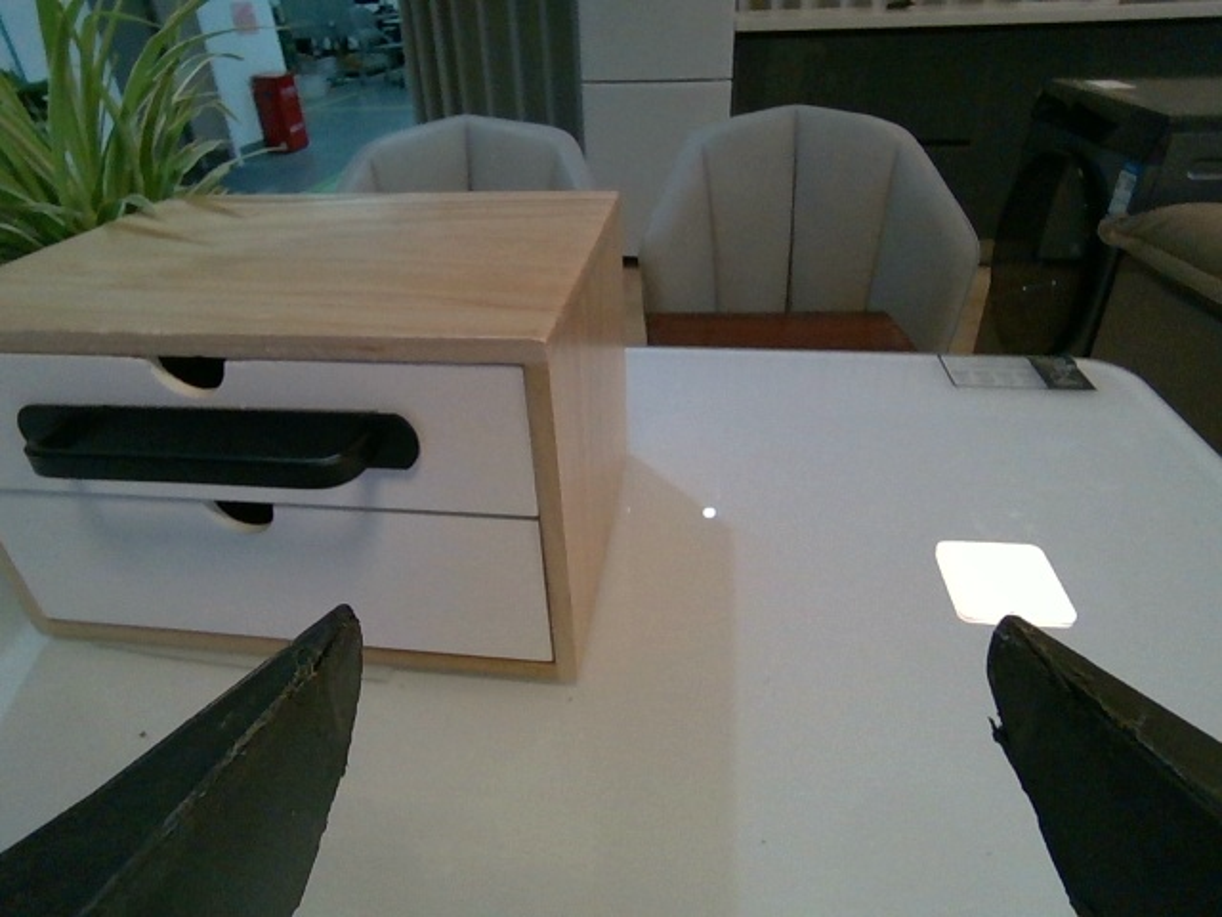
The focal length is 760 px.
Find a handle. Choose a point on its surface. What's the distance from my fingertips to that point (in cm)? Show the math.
Where the fingertips would meet: pixel (671, 638), depth ≈ 10.0 cm
Handle: pixel (212, 446), depth ≈ 34.3 cm
Ahead = object depth − fingertip depth = 34.3 − 10.0 = 24.3 cm
Right of the fingertips ≈ -18.9 cm
Down from the fingertips ≈ -3.2 cm
Distance = √(ahead² + right² + down²) = √(24.3² + (-18.9)² + (-3.2)²) = 31.0 cm
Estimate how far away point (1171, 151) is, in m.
1.323
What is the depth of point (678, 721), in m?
0.421
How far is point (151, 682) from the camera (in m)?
0.444
